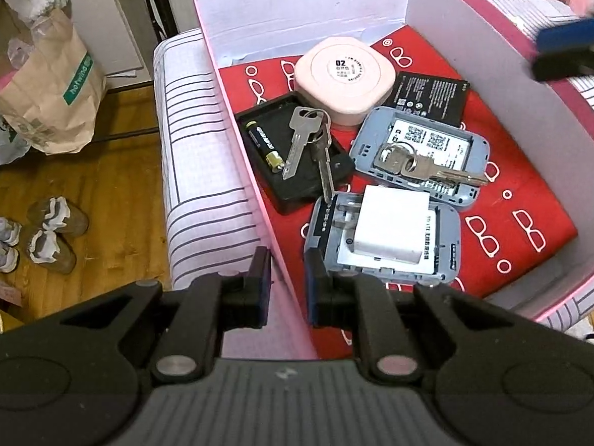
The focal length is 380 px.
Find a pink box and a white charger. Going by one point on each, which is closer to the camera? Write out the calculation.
Pink box: at (275, 8), depth ≈ 30.5 cm
White charger: at (393, 215), depth ≈ 21.7 cm
Depths: 21.7 < 30.5
Answer: white charger
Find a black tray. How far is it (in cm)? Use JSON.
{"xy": [289, 195], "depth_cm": 25.1}
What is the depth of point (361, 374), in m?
0.06
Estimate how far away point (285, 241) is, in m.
0.25
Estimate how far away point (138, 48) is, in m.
1.21
